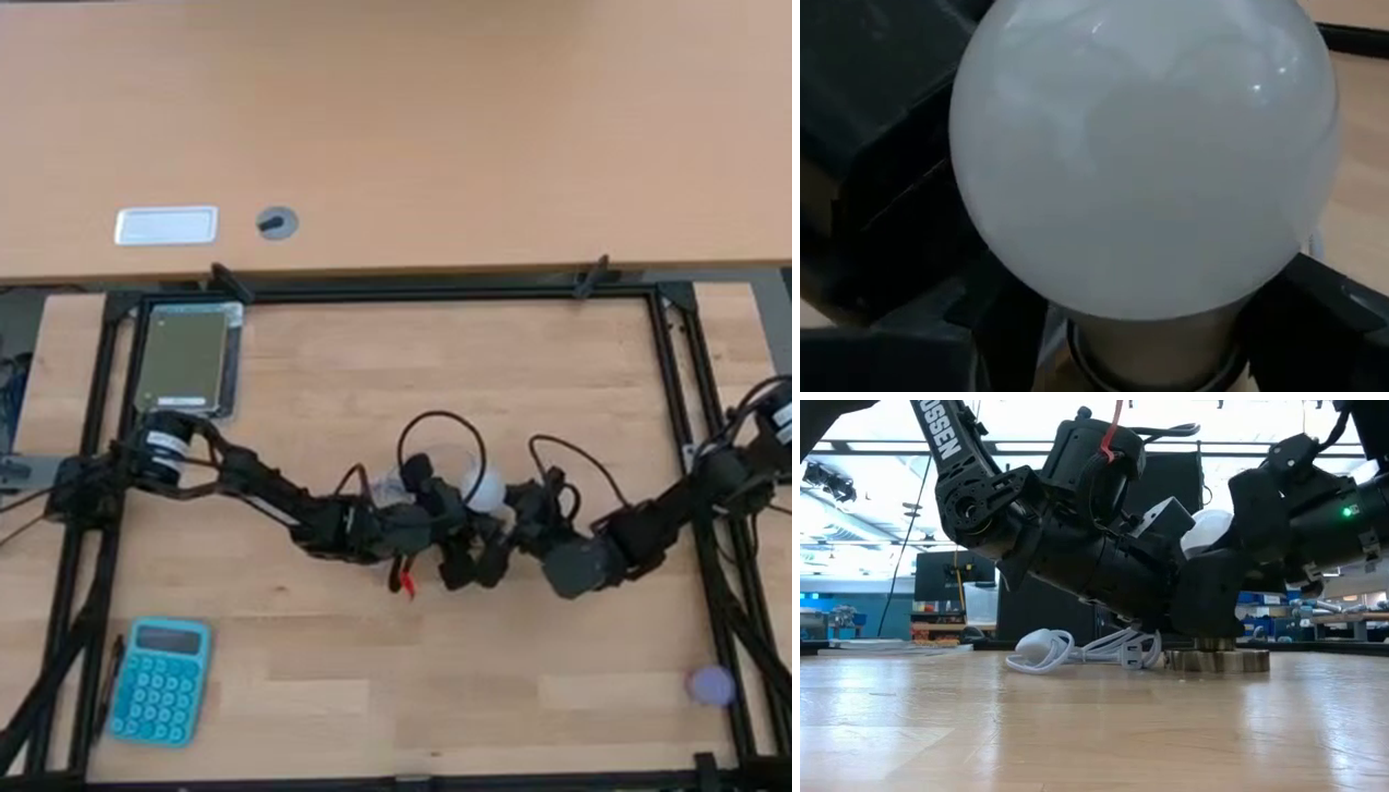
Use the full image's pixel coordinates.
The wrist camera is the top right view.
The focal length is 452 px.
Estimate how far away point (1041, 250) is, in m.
0.065
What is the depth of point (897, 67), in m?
0.095
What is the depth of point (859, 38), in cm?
9.7
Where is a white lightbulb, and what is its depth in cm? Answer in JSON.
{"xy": [1145, 119], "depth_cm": 5.8}
